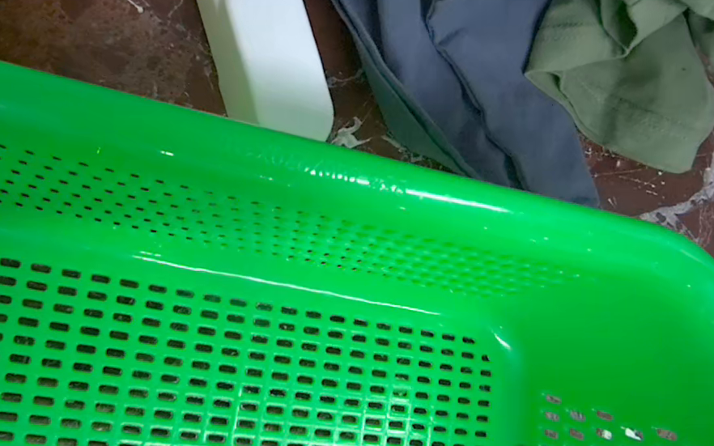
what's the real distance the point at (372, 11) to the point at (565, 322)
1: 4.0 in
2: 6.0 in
2
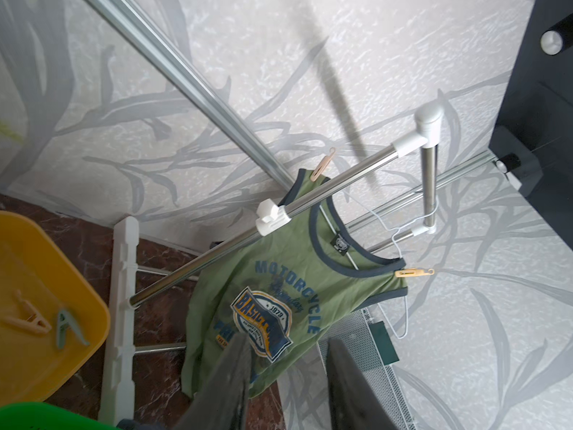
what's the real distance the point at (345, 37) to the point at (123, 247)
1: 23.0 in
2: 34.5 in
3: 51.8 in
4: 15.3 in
1
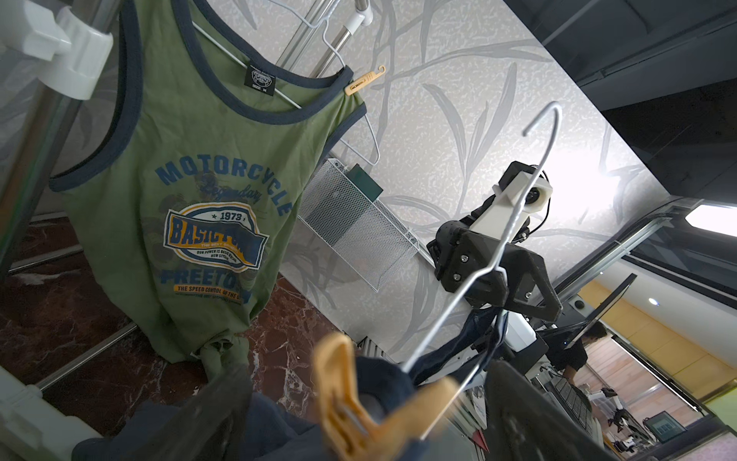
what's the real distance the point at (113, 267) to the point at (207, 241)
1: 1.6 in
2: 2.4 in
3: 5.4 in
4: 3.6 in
3
